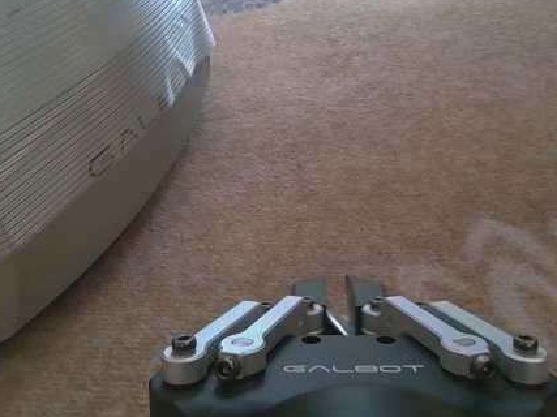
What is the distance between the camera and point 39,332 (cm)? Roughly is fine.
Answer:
About 32 centimetres
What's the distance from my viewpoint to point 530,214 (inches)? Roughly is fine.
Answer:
About 12 inches
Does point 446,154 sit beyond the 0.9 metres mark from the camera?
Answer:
No
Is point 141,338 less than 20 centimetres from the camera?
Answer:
No
